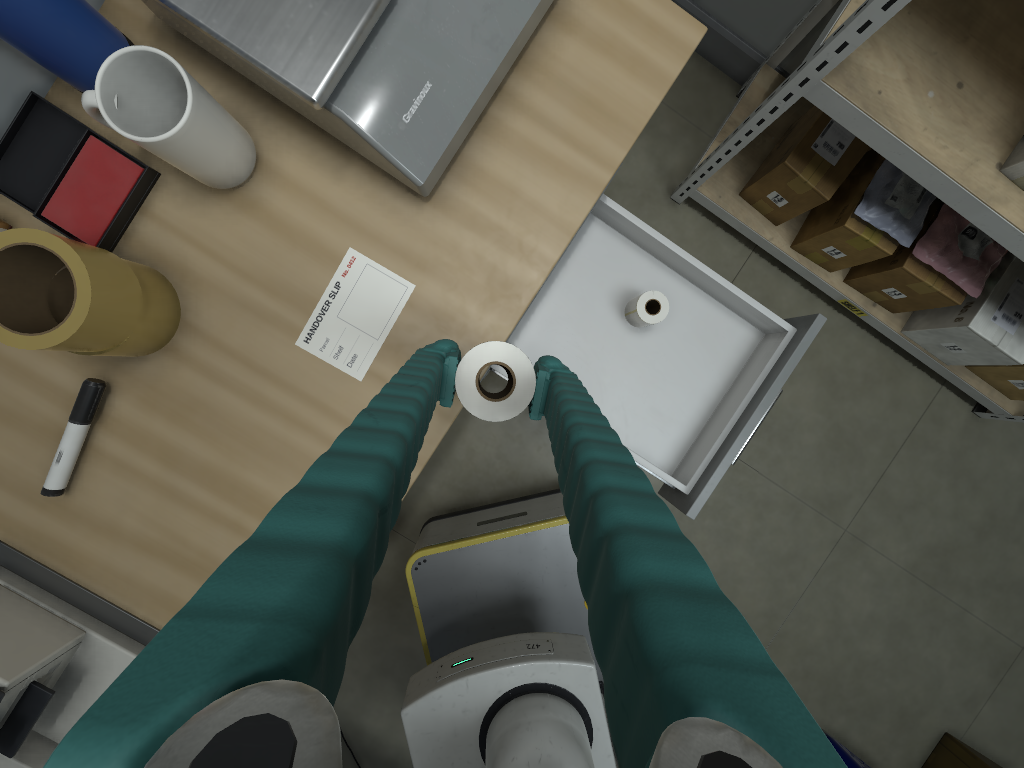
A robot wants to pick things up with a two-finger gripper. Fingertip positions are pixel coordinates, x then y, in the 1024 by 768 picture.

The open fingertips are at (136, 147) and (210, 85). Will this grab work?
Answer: Yes

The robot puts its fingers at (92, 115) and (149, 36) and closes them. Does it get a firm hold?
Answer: No

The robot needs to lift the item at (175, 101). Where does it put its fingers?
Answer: [[144, 155], [202, 78]]

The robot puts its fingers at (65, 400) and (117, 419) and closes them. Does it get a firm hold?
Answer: Yes

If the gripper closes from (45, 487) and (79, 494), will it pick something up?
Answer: No

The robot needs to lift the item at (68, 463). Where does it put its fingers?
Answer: [[67, 404], [112, 423]]

